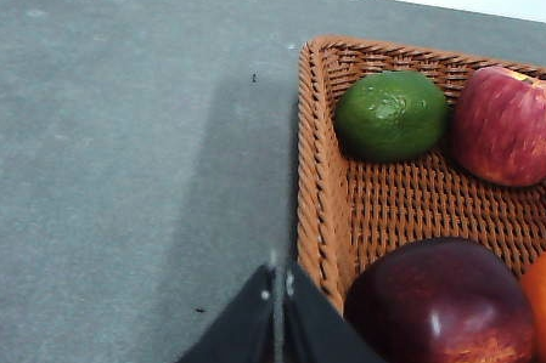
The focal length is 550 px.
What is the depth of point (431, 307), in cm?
19.3
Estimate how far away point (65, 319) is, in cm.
24.4
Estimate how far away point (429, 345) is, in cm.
18.9
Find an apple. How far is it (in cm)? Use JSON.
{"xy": [513, 118], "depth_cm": 32.4}
